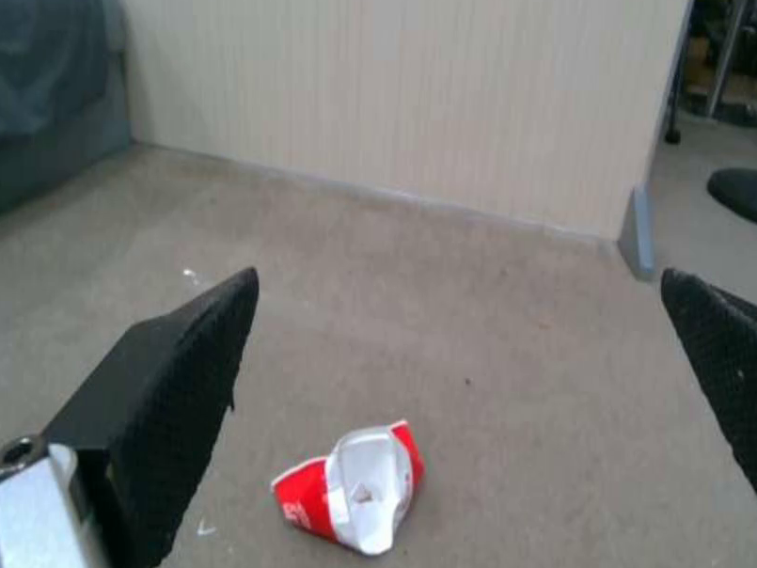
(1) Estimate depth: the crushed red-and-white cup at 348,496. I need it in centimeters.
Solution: 43.9 centimeters
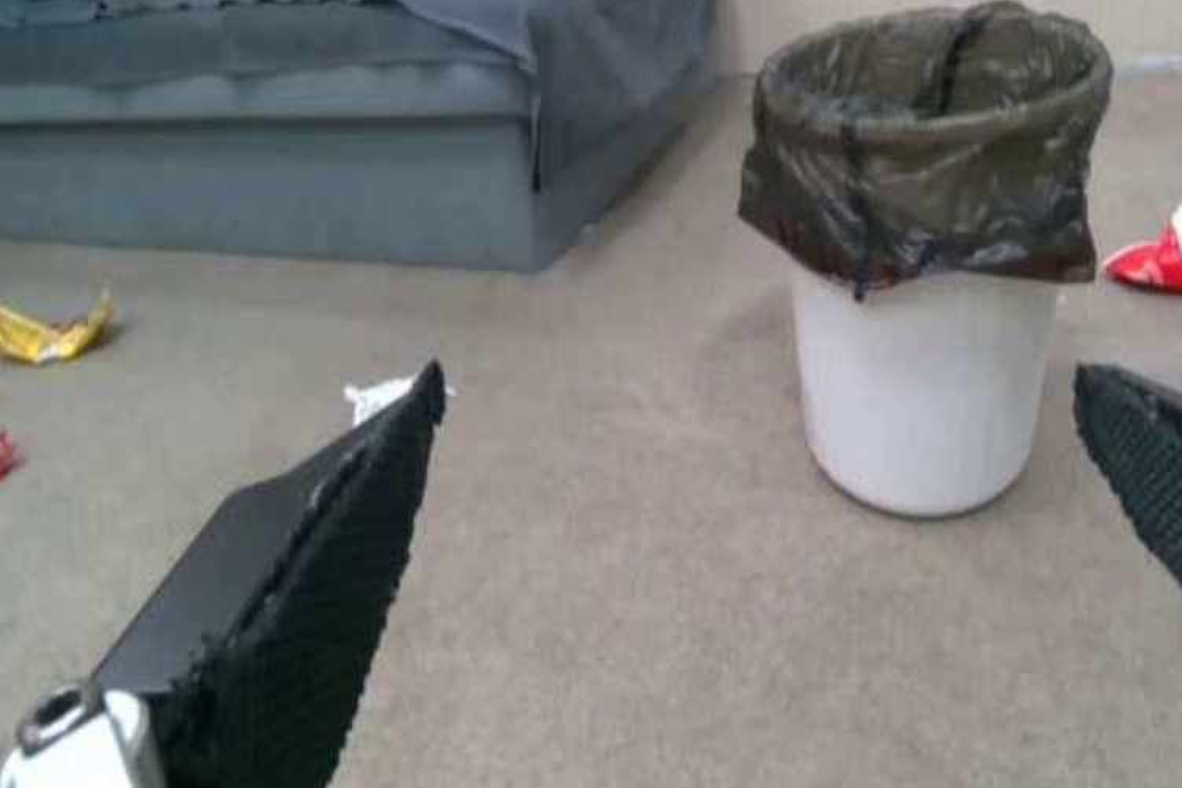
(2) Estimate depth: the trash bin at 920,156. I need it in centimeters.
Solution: 50.5 centimeters
